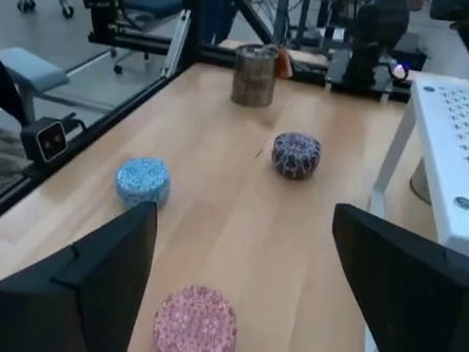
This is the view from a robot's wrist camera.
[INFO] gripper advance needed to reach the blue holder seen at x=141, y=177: 25.0 centimetres
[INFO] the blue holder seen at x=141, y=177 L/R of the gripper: left
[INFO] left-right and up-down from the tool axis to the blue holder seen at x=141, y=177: left 9.5 centimetres / down 9.4 centimetres
